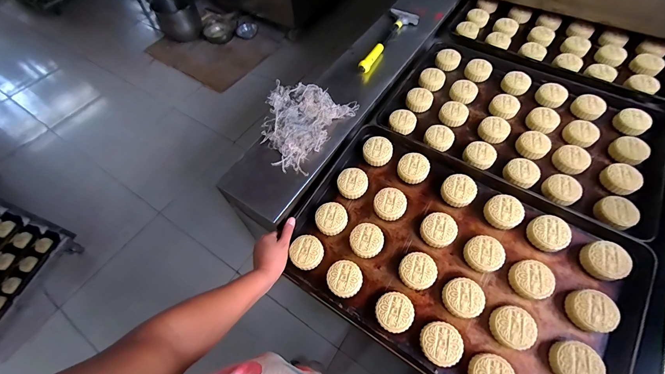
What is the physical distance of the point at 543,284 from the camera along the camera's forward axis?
50.9 centimetres

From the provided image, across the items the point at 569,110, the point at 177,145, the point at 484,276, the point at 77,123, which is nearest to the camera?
the point at 484,276

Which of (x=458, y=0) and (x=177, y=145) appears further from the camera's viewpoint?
(x=177, y=145)

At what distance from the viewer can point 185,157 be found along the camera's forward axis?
1.804 m

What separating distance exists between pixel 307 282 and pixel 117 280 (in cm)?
150.7

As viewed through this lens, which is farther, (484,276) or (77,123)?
(77,123)

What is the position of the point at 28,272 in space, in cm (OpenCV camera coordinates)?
(-134.1, 37.7, 128.4)

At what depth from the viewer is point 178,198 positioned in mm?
1685

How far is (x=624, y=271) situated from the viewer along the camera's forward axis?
50.4 cm

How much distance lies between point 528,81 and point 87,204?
83.82 inches

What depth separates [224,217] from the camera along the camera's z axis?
1.810 meters

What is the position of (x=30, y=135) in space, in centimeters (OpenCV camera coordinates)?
(-196.0, -33.2, 188.8)

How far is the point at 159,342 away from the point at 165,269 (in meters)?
1.617

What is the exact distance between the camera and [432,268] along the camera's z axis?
54.1 cm

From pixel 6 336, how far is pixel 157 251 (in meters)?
0.659

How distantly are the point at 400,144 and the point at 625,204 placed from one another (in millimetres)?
456

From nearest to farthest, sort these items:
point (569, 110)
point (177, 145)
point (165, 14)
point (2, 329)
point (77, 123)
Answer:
point (569, 110) < point (2, 329) < point (177, 145) < point (77, 123) < point (165, 14)

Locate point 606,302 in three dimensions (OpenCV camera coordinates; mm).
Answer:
(453, 192, 485)

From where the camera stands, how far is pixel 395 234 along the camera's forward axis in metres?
0.607

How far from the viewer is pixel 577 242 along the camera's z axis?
1.793ft

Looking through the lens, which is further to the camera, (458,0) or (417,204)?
(458,0)

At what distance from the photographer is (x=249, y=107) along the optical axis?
2072 millimetres

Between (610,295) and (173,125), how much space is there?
2125 millimetres
